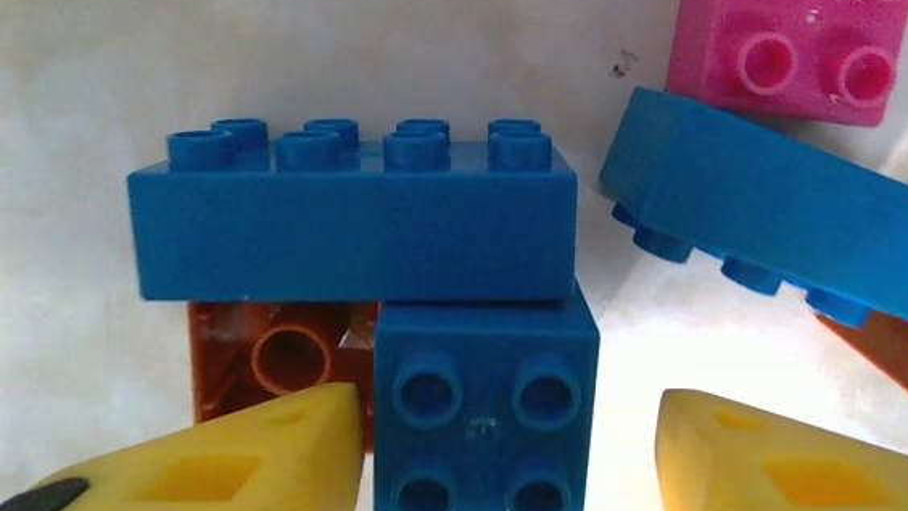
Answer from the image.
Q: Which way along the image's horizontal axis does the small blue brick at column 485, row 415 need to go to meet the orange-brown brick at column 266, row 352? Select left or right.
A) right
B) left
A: B
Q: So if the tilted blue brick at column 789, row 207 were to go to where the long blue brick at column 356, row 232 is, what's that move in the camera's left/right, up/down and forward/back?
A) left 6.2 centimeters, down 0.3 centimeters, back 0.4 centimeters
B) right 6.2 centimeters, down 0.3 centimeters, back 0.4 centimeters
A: A
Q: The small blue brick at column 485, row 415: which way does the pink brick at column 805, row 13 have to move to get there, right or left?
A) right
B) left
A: B
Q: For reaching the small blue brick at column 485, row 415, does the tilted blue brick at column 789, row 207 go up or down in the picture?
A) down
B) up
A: A
